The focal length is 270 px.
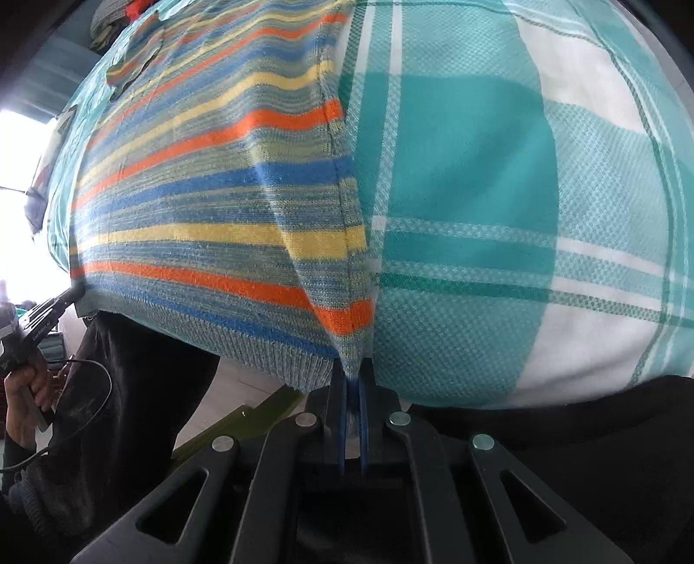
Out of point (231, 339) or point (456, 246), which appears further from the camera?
point (231, 339)

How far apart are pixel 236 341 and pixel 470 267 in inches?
4.92

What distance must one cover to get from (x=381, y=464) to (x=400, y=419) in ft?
0.056

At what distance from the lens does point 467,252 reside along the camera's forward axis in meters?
0.104

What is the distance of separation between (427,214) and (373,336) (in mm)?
59

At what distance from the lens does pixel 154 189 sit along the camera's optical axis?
0.136 metres

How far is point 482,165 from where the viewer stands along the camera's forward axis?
0.315 feet

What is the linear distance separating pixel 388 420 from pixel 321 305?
0.056 m

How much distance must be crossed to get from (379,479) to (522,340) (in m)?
0.089

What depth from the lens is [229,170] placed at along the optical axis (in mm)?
121

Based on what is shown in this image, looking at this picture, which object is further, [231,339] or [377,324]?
[231,339]

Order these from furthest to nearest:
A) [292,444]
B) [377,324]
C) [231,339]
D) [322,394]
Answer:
1. [231,339]
2. [377,324]
3. [322,394]
4. [292,444]

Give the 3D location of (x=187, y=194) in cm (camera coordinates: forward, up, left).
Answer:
(12.9, 6.2, 9.8)

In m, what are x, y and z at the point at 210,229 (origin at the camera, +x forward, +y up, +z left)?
(0.129, 0.037, 0.077)

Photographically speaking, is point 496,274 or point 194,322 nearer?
point 496,274

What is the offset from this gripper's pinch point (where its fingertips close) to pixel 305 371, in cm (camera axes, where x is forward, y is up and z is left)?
(0.3, -0.2, 2.4)

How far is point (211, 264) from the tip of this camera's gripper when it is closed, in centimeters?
9.5

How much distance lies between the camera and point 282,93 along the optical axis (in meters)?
0.106

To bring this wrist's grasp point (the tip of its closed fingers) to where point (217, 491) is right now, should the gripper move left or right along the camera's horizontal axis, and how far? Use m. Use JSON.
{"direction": "left", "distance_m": 0.034}

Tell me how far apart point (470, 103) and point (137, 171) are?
0.747 feet

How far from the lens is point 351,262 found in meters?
0.112

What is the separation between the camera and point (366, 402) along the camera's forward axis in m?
0.088

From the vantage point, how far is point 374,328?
0.391ft

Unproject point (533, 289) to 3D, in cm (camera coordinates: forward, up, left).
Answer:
(9.8, 0.4, -8.1)

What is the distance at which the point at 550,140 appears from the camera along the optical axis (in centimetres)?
8.4

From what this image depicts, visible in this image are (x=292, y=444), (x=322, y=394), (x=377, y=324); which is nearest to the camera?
(x=292, y=444)
